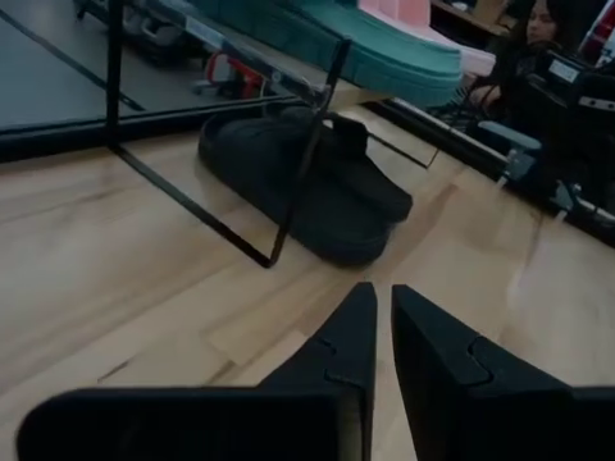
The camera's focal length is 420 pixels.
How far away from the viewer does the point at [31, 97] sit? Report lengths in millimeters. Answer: 2089 millimeters
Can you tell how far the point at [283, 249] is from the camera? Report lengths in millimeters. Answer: 360 millimeters
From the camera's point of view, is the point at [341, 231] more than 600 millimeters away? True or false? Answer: false
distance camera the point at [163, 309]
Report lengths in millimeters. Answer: 274 millimeters
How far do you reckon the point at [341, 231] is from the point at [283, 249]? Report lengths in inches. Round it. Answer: 2 inches
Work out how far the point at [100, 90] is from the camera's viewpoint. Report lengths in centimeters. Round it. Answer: 238 centimeters
